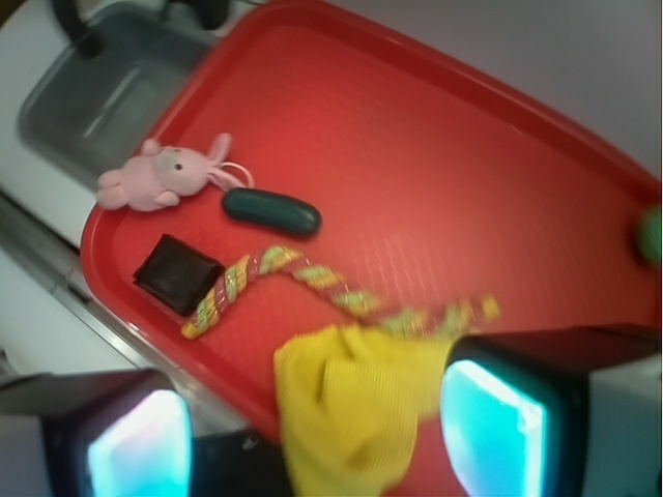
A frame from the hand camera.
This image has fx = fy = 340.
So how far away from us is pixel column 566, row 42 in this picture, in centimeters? It's about 24.3 centimeters away.
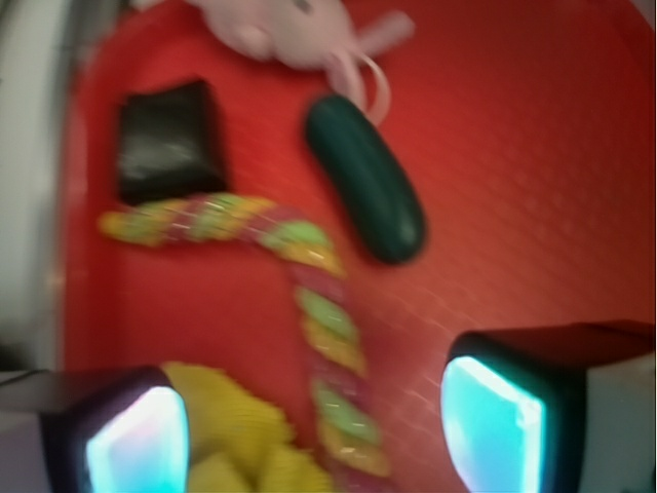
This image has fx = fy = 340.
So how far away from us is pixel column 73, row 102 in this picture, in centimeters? It's about 15.8 centimeters away.
